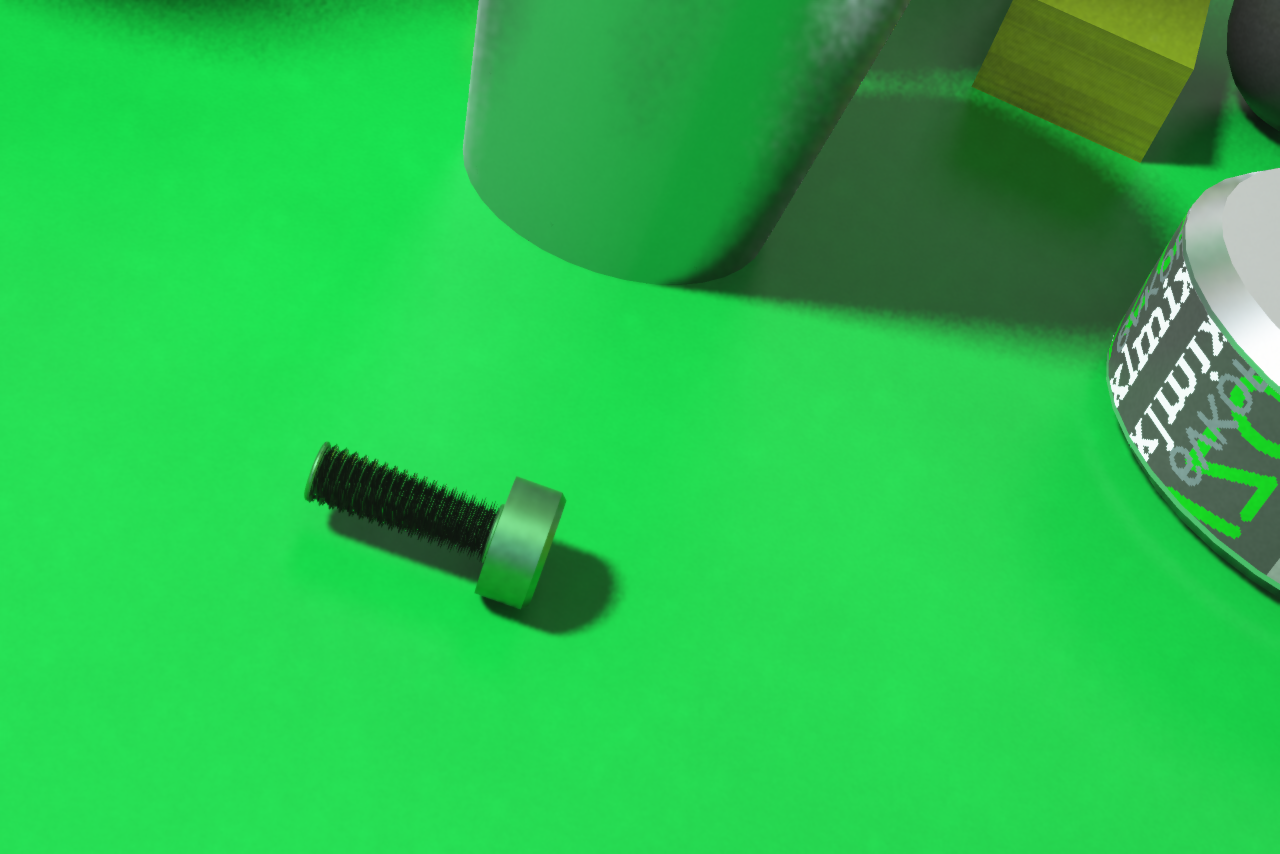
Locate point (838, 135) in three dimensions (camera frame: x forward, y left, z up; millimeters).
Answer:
(323, -37, 55)

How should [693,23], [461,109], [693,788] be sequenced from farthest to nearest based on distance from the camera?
[461,109]
[693,23]
[693,788]

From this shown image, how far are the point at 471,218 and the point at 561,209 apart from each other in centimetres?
1.6

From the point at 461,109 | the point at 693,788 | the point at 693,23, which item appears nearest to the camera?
the point at 693,788

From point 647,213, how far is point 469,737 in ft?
0.310

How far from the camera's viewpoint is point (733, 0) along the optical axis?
0.230m

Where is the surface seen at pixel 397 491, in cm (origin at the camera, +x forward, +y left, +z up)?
(20.7, 2.9, -0.8)

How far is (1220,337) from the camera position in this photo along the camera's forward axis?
0.251 m

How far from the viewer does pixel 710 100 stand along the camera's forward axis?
0.243 metres

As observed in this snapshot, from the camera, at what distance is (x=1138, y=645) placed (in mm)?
241

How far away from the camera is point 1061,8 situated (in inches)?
13.35

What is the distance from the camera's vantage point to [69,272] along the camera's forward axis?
0.769 ft

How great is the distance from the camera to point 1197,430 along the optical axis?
0.839ft

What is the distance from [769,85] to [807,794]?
100 mm

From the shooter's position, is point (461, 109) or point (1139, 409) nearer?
point (1139, 409)

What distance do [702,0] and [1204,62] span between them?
208 mm

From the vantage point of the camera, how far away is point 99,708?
0.608 feet

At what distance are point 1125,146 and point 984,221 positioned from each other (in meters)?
0.053

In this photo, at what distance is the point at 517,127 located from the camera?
0.259m

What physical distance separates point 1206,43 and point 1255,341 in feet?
0.598

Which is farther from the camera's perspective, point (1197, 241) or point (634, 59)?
point (1197, 241)

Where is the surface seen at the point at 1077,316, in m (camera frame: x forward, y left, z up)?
(0.300, -0.076, 0.019)

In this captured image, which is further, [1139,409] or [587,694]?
[1139,409]
